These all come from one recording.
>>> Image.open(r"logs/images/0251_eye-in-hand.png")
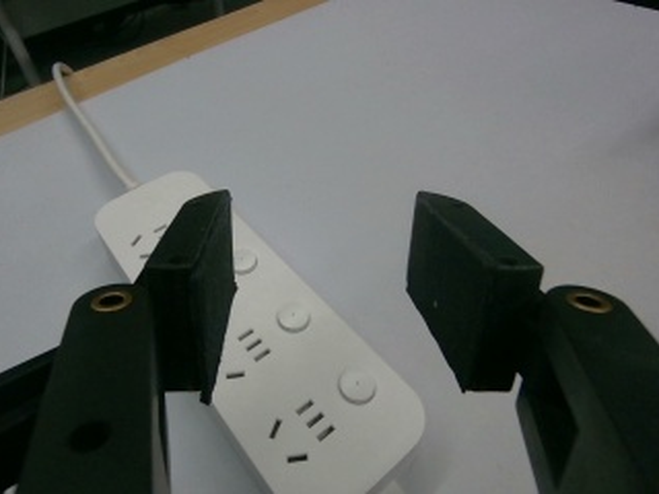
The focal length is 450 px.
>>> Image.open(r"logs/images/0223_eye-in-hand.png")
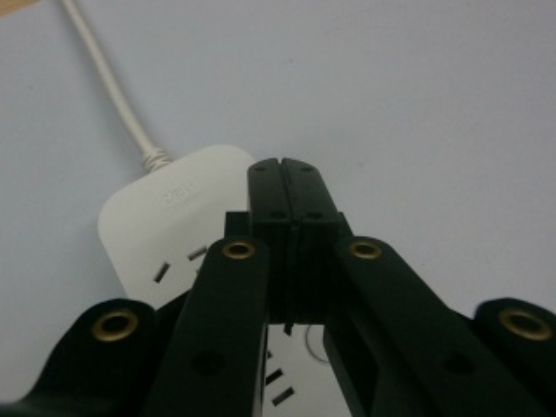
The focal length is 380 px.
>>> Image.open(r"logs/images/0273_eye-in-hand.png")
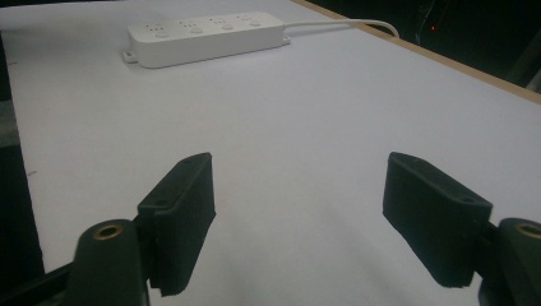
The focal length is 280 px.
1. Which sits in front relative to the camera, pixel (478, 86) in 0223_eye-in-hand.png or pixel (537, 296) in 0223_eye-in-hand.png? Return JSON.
{"estimate": "pixel (537, 296) in 0223_eye-in-hand.png"}
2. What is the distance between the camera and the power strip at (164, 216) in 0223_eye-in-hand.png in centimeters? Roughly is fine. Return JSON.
{"estimate_cm": 14}
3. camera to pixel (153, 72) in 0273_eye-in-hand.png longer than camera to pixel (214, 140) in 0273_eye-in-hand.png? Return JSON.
{"estimate": true}
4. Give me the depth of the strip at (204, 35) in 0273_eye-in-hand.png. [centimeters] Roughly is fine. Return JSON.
{"estimate_cm": 33}
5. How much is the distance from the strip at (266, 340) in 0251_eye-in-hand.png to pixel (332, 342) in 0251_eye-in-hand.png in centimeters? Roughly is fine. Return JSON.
{"estimate_cm": 3}
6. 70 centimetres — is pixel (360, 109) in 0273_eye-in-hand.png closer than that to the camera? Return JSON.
{"estimate": true}
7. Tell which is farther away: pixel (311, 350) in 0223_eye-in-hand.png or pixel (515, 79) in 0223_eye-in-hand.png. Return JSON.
{"estimate": "pixel (515, 79) in 0223_eye-in-hand.png"}
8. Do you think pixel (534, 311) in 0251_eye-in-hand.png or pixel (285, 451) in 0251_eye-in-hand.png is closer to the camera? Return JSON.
{"estimate": "pixel (534, 311) in 0251_eye-in-hand.png"}
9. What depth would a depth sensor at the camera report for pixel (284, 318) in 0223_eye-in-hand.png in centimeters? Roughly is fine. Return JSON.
{"estimate_cm": 9}
